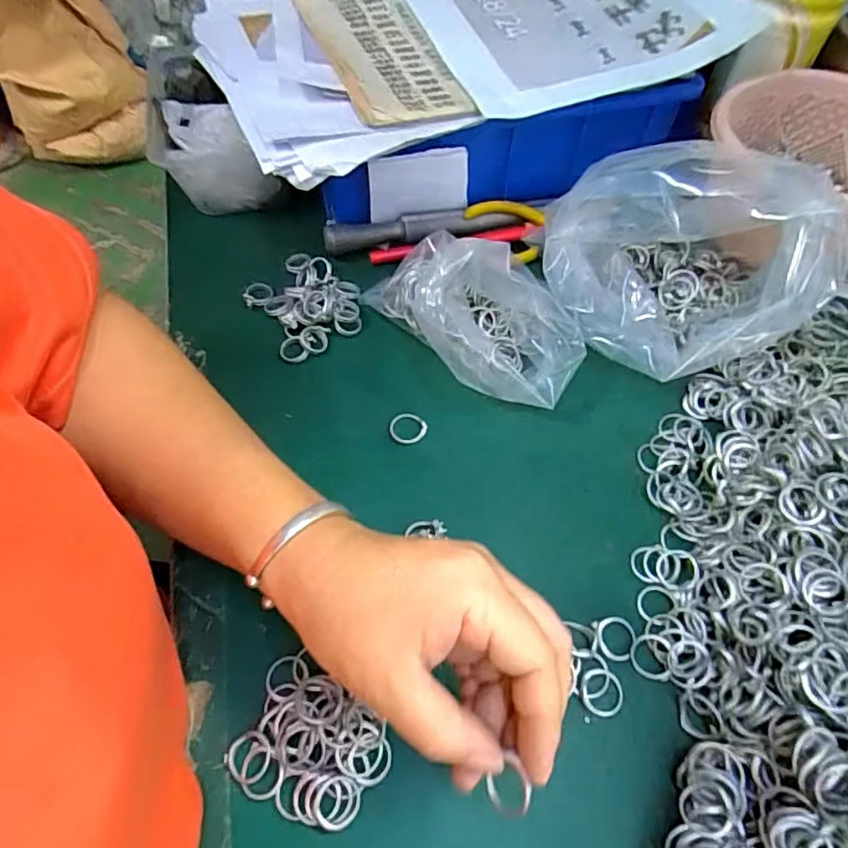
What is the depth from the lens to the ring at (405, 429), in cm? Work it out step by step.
Opposite edges: (387, 429), (428, 429)
Actual span parallel to the image plane: about 2.6 cm
Apparent span = 428 - 387 = 41 px
Focal length: about 580 px
Depth = focal length * actual span / apparent span = 580 * 2.6 / 41 = 36.8 cm
